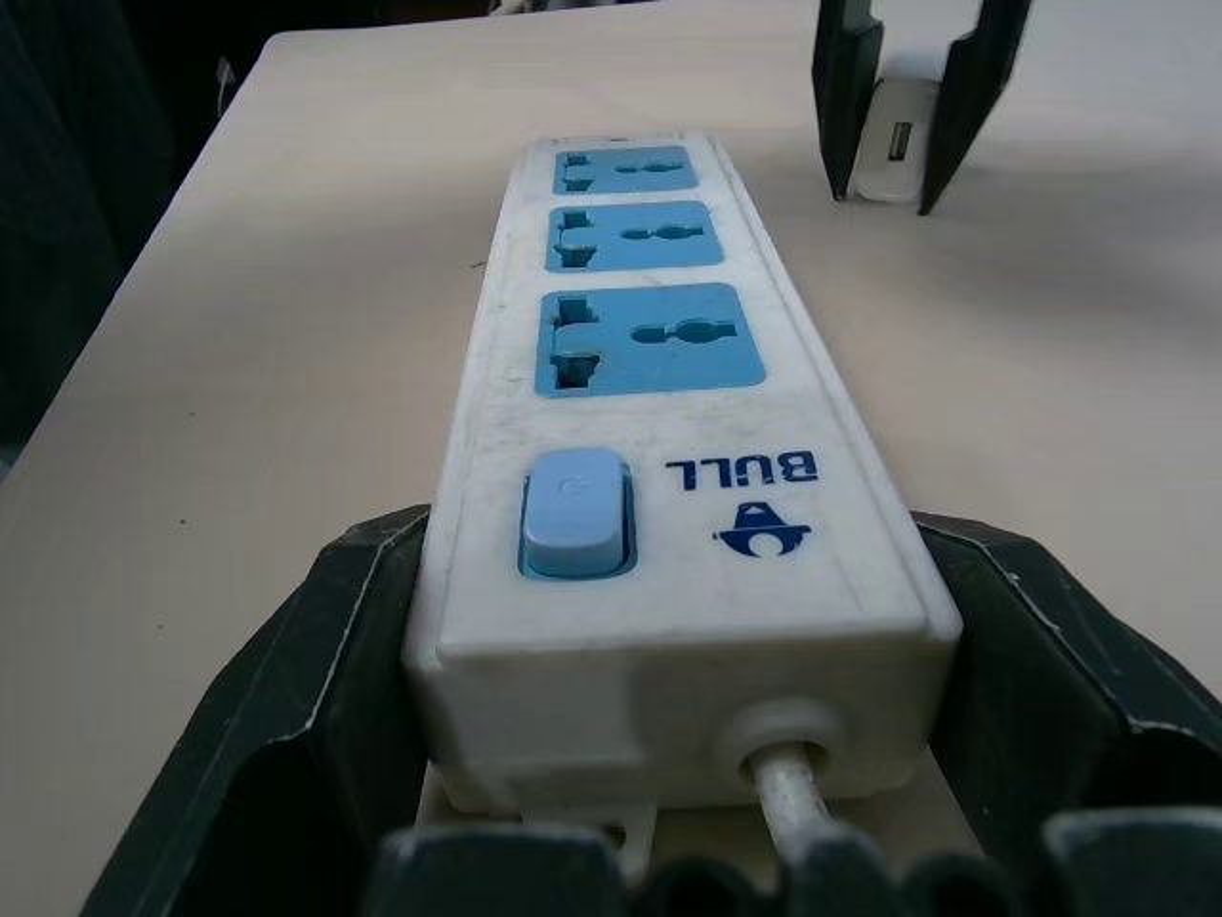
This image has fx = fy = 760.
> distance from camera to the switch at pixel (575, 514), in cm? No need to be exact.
8 cm
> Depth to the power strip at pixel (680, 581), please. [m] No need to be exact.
0.07 m
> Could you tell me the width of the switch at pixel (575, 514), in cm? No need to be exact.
1 cm
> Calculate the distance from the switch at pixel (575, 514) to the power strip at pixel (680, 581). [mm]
12 mm
